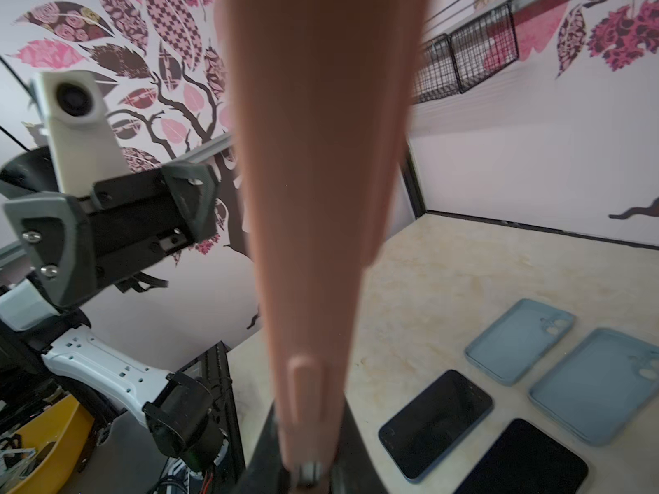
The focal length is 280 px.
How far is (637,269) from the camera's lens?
46.7cm

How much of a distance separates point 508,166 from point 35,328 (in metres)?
0.925

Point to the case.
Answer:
(323, 214)

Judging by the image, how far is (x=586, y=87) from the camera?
19.17 inches

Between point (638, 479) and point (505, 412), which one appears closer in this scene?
point (638, 479)

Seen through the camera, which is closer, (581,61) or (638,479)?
(638,479)

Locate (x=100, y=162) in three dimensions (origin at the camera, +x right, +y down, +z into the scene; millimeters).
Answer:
(-180, -62, 201)

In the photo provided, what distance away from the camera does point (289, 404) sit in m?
0.053

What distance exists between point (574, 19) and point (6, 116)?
1023mm

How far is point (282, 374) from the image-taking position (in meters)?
0.050

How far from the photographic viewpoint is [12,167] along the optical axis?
214mm

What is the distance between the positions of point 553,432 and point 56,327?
0.670 metres

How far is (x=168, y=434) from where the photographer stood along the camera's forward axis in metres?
0.385

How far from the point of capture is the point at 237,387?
589 millimetres

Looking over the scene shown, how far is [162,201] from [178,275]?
52.8 cm

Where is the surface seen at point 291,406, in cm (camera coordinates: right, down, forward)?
(-0.8, 2.8, 5.3)

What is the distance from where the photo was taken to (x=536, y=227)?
2.163 feet

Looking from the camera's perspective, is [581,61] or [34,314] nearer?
[34,314]
